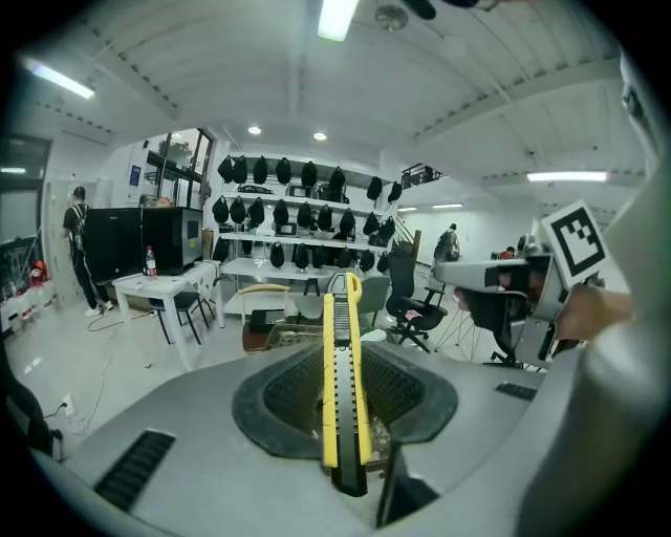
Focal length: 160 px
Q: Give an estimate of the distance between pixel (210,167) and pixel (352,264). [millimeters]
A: approximately 6960 millimeters
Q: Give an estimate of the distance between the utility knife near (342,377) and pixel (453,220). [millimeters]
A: approximately 6011 millimeters
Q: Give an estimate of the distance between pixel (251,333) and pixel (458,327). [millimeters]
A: approximately 2647 millimeters
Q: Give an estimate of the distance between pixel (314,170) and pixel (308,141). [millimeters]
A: approximately 5617 millimeters
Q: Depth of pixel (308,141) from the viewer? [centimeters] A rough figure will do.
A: approximately 521 centimeters
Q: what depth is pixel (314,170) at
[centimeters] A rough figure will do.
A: approximately 138 centimeters
